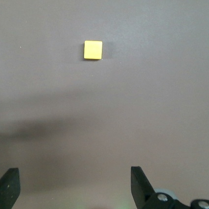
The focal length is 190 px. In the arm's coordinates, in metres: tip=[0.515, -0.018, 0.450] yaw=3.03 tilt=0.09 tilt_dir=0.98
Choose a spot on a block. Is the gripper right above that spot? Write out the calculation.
Block: pixel (93, 50)
Going straight down, the gripper lands at: (88, 91)
Gap right in the picture ~ 0.014 m
Gap up in the picture ~ 0.128 m
Picture right, in the arm's axes = (cos(yaw), sin(yaw)) = (cos(3.03), sin(3.03)) = (-0.994, 0.111)
Picture up, in the arm's axes = (-sin(yaw), cos(yaw)) = (-0.111, -0.994)
Move = gap right * picture right + gap up * picture up = 0.014 * (-0.994, 0.111) + 0.128 * (-0.111, -0.994) = (-0.028, -0.126) m
Target = tip + move = (0.515, -0.018) + (-0.028, -0.126) = (0.487, -0.144) m
Distance to move = sqrt((-0.028)**2 + (-0.126)**2) = 0.129 m
Lined up (within 0.02 m)? 0.129 >= 0.02, so no
